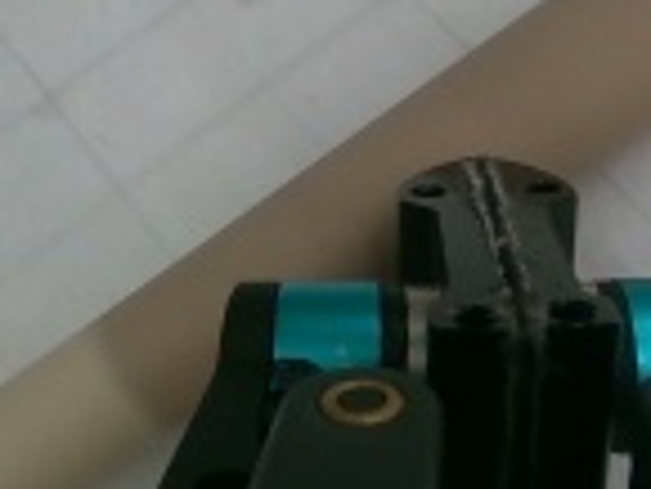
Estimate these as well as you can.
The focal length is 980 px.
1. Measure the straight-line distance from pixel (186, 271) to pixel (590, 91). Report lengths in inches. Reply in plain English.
The distance separating pixel (186, 271) and pixel (590, 91) is roughly 1.9 inches.
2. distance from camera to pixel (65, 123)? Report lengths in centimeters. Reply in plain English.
Seen from the camera, pixel (65, 123) lies at a depth of 13.4 centimeters.
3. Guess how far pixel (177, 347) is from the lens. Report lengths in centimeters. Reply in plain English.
Along the camera's viewing axis, pixel (177, 347) is 10.0 centimeters out.
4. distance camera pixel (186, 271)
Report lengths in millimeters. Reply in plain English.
Measured from the camera, pixel (186, 271) is 103 millimeters away.
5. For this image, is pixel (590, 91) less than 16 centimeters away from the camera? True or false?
True
